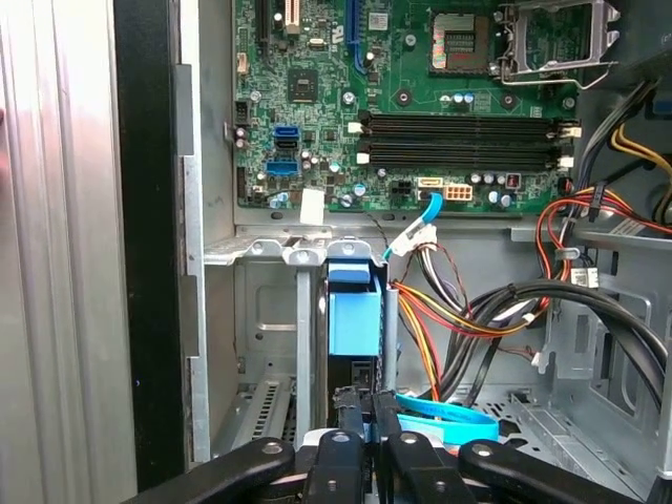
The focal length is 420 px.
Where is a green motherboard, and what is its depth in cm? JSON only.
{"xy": [374, 104], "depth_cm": 30.4}
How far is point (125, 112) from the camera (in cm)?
14.7
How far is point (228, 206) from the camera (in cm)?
30.1
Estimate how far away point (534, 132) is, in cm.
30.2
